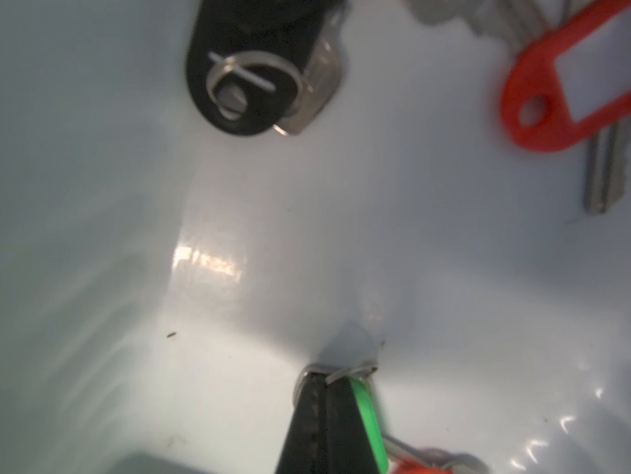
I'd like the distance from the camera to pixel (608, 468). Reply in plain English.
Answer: It's 9.5 cm away.
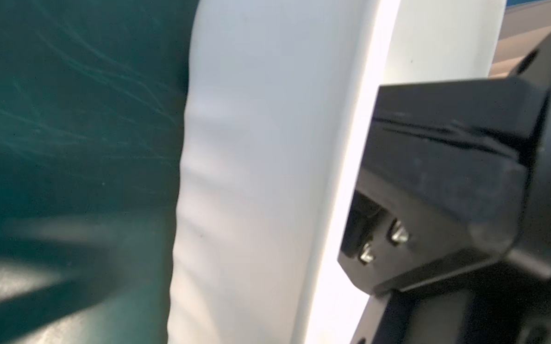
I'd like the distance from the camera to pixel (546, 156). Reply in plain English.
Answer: It's 8.1 cm away.
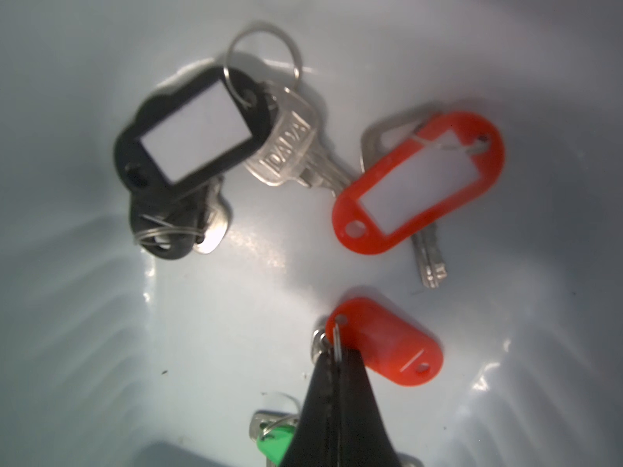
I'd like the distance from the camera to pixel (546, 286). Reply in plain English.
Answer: It's 7.9 cm away.
